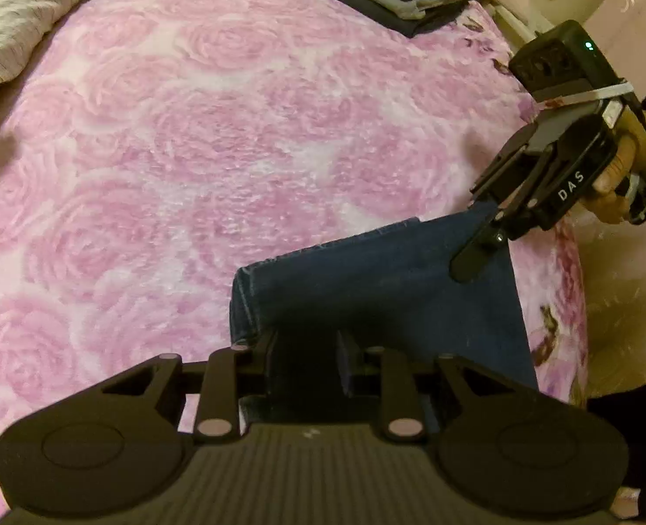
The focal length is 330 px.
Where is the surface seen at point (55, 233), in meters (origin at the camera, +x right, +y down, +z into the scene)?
(-0.229, -0.025, 0.206)

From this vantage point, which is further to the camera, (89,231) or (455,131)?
(455,131)

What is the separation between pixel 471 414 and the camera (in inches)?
2.46

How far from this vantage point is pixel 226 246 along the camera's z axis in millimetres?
248

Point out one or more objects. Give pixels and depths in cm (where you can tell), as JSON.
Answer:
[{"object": "dark blue denim pants", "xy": [386, 284]}, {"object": "pink rose blanket", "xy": [188, 153], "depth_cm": 26.2}]

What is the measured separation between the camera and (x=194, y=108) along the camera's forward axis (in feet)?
0.919

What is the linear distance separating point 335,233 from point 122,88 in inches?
11.03

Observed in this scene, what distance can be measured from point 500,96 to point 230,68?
0.418m

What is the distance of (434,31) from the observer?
43.6cm

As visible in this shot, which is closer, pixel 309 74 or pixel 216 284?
pixel 216 284

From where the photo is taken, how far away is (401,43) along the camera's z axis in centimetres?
40.6

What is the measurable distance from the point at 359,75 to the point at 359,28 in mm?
126

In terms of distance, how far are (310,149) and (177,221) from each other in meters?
0.146

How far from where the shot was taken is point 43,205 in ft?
0.680

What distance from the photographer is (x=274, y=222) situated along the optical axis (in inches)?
10.68

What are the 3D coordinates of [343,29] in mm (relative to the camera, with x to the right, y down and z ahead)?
(31, -348, 390)

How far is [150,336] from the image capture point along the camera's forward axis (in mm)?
209

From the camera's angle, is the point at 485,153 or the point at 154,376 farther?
the point at 485,153
